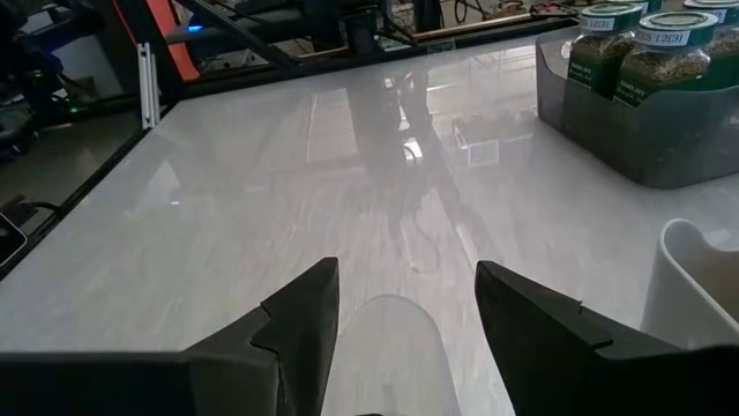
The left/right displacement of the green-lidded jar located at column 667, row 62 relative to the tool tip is 204 millimetres right.
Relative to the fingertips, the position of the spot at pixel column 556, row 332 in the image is lower.
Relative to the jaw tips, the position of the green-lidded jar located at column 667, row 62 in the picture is higher.
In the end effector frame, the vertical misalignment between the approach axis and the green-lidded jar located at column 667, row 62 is 61 millimetres up.
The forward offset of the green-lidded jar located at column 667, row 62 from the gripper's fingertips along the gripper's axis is 193 millimetres.
